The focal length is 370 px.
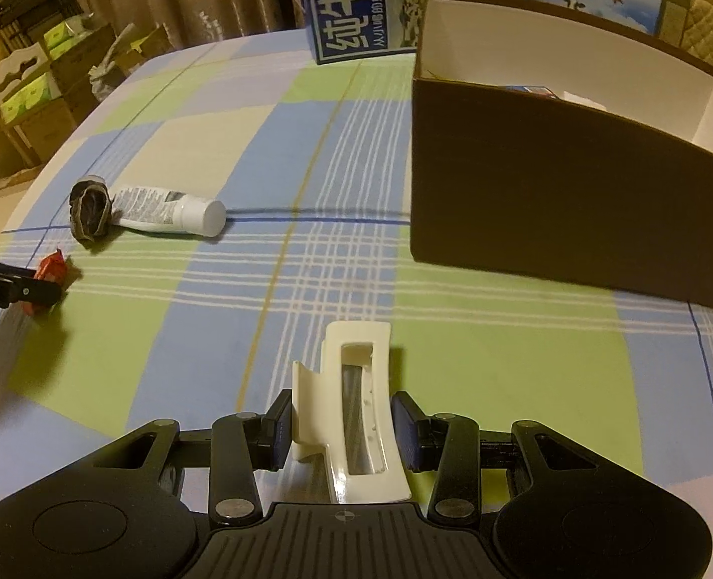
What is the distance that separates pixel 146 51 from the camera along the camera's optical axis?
789 mm

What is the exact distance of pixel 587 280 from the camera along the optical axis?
0.21 meters

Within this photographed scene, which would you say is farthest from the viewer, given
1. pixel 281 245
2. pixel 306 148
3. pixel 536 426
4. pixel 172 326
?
pixel 306 148

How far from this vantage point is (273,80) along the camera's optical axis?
400mm

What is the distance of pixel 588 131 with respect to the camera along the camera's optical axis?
0.417 ft

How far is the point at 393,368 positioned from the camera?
7.61 inches

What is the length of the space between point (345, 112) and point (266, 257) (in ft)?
0.60

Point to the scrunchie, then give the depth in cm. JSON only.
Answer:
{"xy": [89, 211], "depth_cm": 25.4}

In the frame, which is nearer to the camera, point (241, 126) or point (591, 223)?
point (591, 223)

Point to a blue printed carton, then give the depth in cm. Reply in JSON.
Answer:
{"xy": [345, 13], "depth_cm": 36.0}

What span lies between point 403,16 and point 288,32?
9.29 inches

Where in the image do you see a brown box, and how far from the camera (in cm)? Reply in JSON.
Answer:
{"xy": [570, 188], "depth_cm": 15.5}

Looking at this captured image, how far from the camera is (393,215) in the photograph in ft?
0.84

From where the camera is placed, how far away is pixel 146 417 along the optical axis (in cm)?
18.3

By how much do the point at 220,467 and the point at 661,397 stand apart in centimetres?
23.2

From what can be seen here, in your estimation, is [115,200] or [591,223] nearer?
[591,223]

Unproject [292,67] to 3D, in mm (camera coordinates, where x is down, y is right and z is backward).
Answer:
(-283, -78, -416)

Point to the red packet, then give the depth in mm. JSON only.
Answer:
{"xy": [51, 269], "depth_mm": 238}

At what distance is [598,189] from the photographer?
0.492ft

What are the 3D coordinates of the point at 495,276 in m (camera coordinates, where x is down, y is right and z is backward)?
(-0.009, 0.085, -0.220)

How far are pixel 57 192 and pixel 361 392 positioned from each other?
0.43m
